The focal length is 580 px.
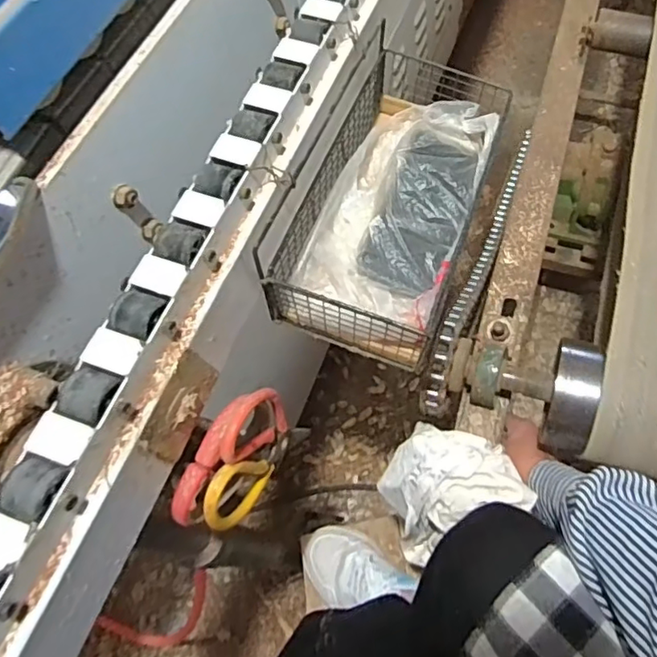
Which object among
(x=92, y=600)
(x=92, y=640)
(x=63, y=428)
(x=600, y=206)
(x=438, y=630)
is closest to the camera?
(x=63, y=428)

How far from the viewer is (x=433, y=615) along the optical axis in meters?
0.526

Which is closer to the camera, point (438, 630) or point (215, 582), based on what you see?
point (438, 630)

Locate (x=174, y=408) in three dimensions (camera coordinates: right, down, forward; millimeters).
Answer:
(-92, 45, 390)

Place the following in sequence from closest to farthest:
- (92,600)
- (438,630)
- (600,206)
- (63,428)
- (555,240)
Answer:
1. (63,428)
2. (92,600)
3. (438,630)
4. (600,206)
5. (555,240)

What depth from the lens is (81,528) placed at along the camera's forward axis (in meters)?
0.350

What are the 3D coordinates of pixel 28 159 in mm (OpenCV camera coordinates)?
(-200, -119, 419)

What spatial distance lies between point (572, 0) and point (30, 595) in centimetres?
94.6

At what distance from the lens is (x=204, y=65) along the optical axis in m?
0.529

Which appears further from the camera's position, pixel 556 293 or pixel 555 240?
pixel 556 293

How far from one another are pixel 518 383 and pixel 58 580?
1.310ft

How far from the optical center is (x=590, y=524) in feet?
1.459

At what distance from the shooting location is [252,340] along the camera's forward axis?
83.5 cm

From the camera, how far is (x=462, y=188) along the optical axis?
1.704ft

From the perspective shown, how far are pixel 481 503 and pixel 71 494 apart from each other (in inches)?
13.92

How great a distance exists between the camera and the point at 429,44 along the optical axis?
3.829 feet

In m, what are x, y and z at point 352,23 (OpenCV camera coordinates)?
(0.020, -0.257, 0.458)

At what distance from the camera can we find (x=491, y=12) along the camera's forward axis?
160.6 centimetres

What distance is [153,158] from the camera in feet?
1.673

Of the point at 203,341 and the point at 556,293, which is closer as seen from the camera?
the point at 203,341

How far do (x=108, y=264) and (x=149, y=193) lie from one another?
70 millimetres

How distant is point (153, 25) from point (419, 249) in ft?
0.952

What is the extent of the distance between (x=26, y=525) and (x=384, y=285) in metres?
0.291
